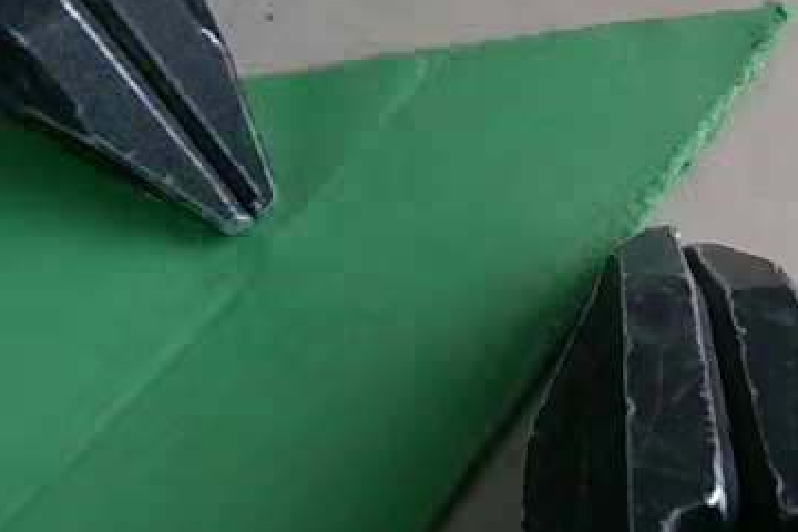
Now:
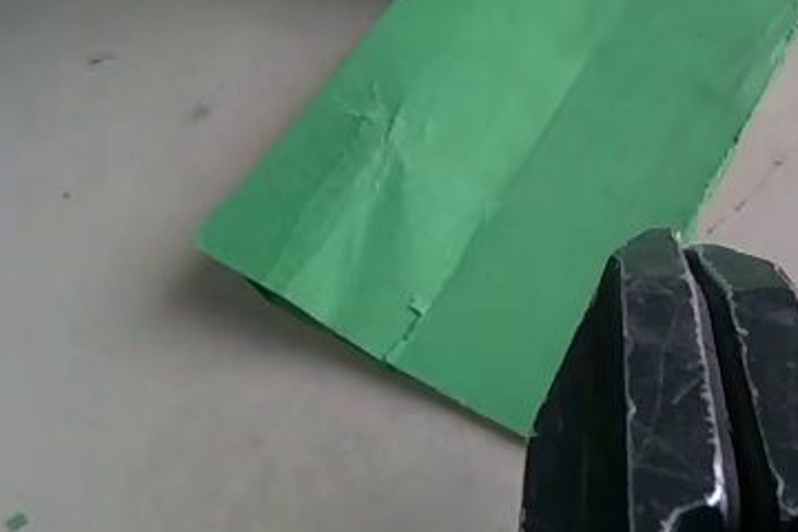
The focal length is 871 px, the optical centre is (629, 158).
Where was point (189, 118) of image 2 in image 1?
out of view
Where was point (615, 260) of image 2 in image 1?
on the gripper
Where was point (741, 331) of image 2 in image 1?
on the gripper
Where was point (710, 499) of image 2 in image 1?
on the gripper
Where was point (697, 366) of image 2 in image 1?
on the gripper
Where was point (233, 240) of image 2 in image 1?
out of view
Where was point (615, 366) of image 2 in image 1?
on the gripper
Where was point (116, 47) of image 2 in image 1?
out of view
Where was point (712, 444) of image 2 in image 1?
on the gripper
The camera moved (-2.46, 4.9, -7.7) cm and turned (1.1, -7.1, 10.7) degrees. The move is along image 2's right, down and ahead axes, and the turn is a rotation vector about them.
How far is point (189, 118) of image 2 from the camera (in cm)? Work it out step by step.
Match in image 1: out of view, so can't triangulate
Estimated depth: about 18.3 cm
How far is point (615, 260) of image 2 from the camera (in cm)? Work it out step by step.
Match in image 1: it moves with the camera, so can't triangulate
Estimated depth: about 8.3 cm
